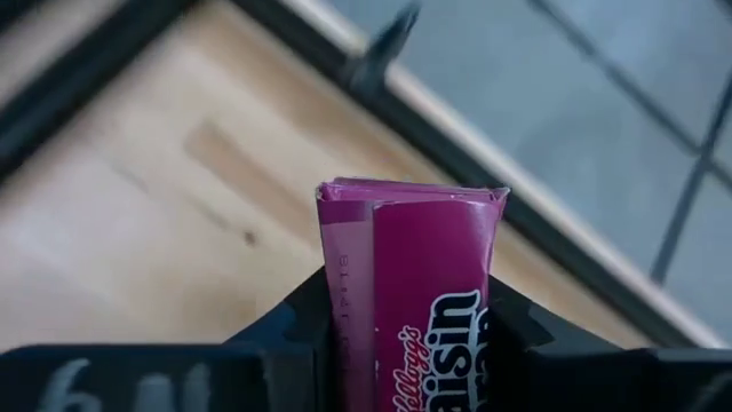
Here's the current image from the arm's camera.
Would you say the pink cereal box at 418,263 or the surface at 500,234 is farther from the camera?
surface at 500,234

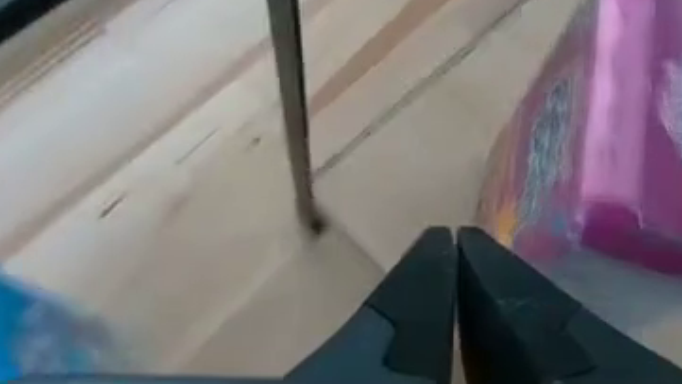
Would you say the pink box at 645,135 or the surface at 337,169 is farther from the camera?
surface at 337,169

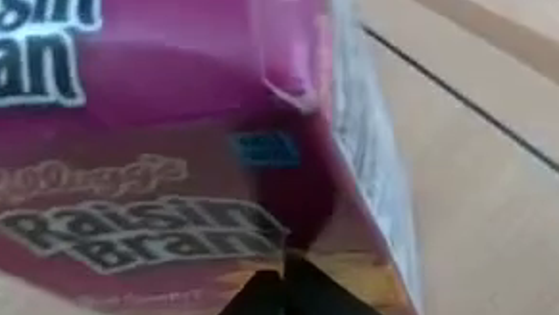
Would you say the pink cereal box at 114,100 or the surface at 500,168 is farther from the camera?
surface at 500,168

